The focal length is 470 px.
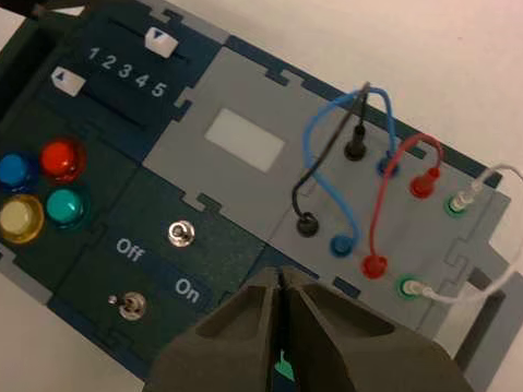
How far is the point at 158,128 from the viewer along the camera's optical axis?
1.015ft

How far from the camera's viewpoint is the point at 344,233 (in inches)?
11.02

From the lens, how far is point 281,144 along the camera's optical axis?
29.8cm

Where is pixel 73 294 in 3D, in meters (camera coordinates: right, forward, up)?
(-0.119, 0.290, -0.062)

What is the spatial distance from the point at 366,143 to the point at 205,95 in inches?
4.34

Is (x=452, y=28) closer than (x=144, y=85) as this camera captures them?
No

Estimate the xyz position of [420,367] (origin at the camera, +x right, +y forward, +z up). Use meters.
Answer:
(0.026, 0.076, -0.028)

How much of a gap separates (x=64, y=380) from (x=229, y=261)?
191mm

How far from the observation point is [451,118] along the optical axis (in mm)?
379

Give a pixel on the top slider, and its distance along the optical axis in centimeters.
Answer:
[161, 42], 31.0 centimeters

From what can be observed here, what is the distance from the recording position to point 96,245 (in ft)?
0.970

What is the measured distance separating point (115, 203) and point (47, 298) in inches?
2.90

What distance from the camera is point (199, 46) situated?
32.0 cm

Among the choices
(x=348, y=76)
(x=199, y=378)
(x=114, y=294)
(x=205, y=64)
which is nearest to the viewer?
(x=199, y=378)

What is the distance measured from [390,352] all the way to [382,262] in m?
0.195

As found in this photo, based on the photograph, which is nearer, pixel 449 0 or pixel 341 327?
pixel 341 327

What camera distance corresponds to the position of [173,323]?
27.9 cm

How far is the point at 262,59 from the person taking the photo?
0.313 meters
